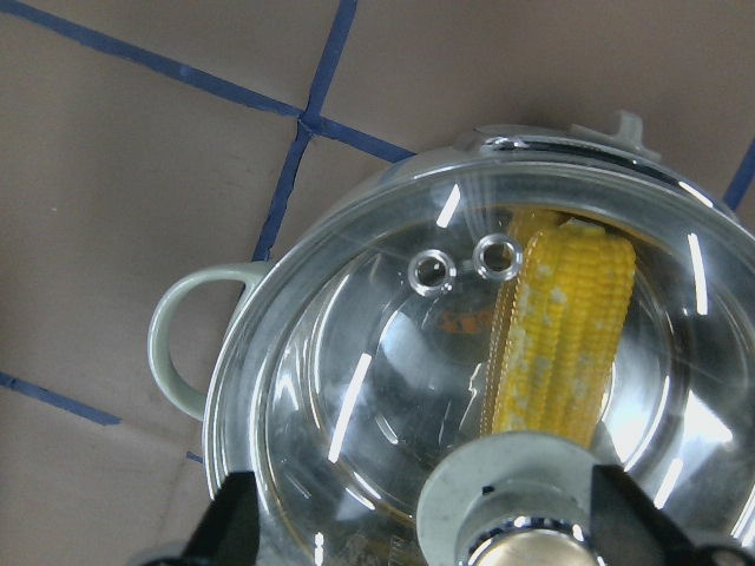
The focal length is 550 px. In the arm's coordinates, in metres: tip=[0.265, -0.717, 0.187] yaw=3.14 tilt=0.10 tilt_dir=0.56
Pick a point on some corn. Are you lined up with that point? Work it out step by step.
Corn: pixel (575, 283)
Spot straight below the gripper: (424, 341)
Gap right in the picture: about 0.065 m
Gap up in the picture: about 0.042 m
Picture right, in the arm's axes = (cos(yaw), sin(yaw)) = (cos(3.14), sin(3.14)) = (-1.000, 0.002)
Picture up, in the arm's axes = (-sin(yaw), cos(yaw)) = (-0.002, -1.000)
Move = gap right * picture right + gap up * picture up = 0.065 * (-1.000, 0.002) + 0.042 * (-0.002, -1.000) = (-0.065, -0.042) m
Target = tip + move = (0.265, -0.717) + (-0.065, -0.042) = (0.200, -0.759) m
Length of the move = sqrt((-0.065)^2 + (-0.042)^2) = 0.077 m
Lined up (within 0.02 m)? 0.077 >= 0.02, so no
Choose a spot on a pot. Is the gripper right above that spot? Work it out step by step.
Pot: pixel (347, 386)
Spot straight below the gripper: (424, 341)
Gap right in the picture: about -0.043 m
Gap up in the picture: about -0.023 m
Picture right, in the arm's axes = (cos(yaw), sin(yaw)) = (cos(3.14), sin(3.14)) = (-1.000, 0.002)
Picture up, in the arm's axes = (-sin(yaw), cos(yaw)) = (-0.002, -1.000)
Move = gap right * picture right + gap up * picture up = -0.043 * (-1.000, 0.002) + (-0.023) * (-0.002, -1.000) = (0.043, 0.023) m
Target = tip + move = (0.265, -0.717) + (0.043, 0.023) = (0.308, -0.694) m
Length of the move = sqrt(0.043^2 + 0.023^2) = 0.049 m
Lined up (within 0.02 m)? 0.049 >= 0.02, so no
